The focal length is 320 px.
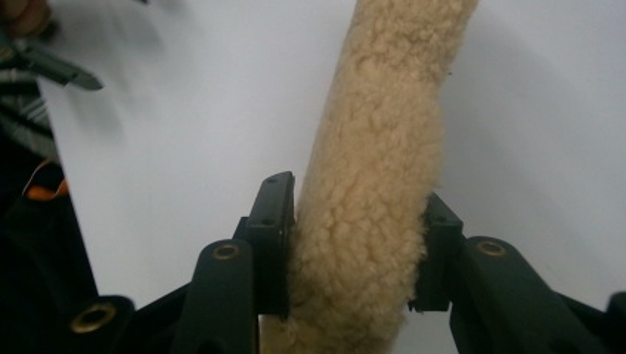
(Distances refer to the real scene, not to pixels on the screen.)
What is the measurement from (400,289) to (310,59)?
18.8 cm

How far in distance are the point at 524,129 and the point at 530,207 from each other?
4.6cm

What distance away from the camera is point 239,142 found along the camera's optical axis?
0.224m

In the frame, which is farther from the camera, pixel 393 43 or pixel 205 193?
pixel 205 193

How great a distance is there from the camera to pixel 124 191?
23.4 cm

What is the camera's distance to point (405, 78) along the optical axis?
0.303 ft

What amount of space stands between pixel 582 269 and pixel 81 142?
0.344m

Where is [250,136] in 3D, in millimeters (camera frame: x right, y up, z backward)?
(-43, 28, -223)

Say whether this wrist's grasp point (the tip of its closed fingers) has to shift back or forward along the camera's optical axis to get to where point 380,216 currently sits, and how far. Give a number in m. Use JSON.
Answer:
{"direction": "back", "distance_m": 0.033}

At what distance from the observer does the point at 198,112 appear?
0.237m

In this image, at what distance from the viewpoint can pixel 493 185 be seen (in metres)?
0.184

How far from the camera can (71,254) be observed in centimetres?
32.4

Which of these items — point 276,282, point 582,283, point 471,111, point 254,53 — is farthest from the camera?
point 254,53

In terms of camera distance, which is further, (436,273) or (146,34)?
(146,34)

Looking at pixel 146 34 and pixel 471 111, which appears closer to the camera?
pixel 471 111

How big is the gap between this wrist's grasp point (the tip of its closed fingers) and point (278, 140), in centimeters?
11.5

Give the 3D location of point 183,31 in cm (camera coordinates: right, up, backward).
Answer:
(-10.4, 11.8, -25.9)

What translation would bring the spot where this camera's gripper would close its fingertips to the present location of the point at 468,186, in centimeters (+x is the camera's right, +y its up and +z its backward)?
(8.2, 0.1, -7.4)

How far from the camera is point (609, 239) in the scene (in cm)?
16.7

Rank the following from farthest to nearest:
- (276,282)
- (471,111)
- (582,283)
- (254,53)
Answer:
(254,53) → (471,111) → (582,283) → (276,282)

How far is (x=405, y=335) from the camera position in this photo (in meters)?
0.176

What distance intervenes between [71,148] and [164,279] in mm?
138

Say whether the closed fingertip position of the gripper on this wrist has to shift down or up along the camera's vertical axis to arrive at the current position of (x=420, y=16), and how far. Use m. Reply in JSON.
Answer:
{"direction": "up", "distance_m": 0.053}

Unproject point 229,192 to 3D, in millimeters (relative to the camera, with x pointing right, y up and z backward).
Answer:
(-56, -11, -216)

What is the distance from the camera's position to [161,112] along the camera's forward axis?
244 mm

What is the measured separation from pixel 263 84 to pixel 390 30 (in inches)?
5.91

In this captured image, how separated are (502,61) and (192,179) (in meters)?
0.218
